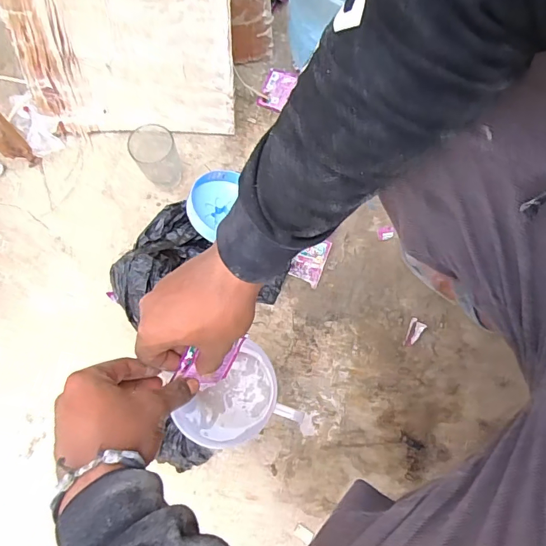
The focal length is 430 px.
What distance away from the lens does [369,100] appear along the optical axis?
0.23 meters

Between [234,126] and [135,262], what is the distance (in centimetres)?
27.7

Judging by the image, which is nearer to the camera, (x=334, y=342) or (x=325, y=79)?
(x=325, y=79)

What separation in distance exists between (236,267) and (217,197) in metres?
0.36

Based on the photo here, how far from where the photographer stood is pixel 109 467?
0.27 m

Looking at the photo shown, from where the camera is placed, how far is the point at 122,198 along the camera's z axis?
69.2cm

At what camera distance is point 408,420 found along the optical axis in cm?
59.3

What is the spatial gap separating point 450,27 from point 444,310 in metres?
0.49

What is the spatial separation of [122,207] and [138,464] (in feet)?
1.61

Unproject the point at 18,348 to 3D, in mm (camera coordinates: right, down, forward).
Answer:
(-373, 110, 633)

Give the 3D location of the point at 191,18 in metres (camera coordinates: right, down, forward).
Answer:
(-0.111, -0.347, 0.589)

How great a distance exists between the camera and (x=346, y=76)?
23.2 centimetres

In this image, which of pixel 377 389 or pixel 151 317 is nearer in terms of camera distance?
pixel 151 317

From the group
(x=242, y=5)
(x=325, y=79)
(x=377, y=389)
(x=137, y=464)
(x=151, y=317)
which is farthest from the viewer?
(x=242, y=5)

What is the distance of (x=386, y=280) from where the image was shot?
0.64 meters

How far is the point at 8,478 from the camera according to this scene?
1.893 feet

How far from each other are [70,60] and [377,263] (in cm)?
54.4

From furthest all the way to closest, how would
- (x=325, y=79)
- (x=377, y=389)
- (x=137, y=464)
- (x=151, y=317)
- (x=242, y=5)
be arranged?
(x=242, y=5) > (x=377, y=389) > (x=151, y=317) > (x=137, y=464) > (x=325, y=79)

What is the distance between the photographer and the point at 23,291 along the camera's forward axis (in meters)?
0.66

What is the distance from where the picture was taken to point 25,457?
22.93 inches

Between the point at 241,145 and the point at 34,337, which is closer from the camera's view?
the point at 34,337

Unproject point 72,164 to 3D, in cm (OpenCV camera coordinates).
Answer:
(-33.0, -17.9, 71.1)

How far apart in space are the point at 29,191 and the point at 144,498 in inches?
23.53
